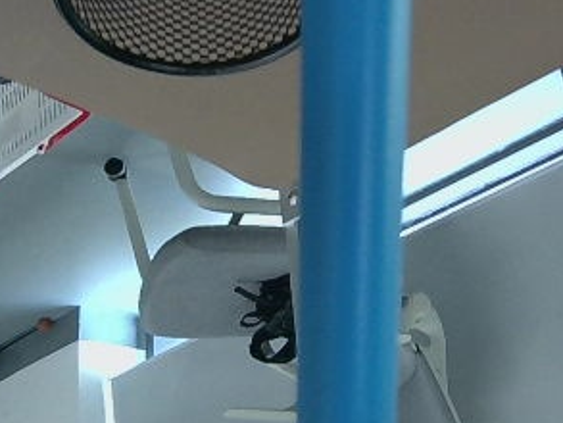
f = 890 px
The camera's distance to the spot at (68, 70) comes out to 475 mm.
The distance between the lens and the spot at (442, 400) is 1749 mm.
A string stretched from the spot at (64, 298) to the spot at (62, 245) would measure 428 mm.
